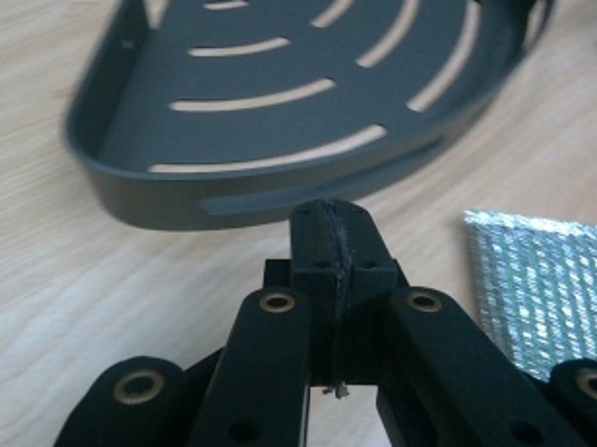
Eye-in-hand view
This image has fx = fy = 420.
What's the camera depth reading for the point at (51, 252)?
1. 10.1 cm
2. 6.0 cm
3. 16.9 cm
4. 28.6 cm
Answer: 3.
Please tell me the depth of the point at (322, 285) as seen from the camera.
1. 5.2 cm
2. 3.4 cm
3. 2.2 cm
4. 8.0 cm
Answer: 4.
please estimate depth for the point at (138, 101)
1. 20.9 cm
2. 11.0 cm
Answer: 1.
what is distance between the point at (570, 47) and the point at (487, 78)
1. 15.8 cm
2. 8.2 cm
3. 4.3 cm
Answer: 2.
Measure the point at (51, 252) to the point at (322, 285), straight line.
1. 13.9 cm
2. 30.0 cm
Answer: 1.
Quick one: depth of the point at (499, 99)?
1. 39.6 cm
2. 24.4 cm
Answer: 2.
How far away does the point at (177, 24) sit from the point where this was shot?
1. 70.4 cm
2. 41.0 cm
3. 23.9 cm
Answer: 3.
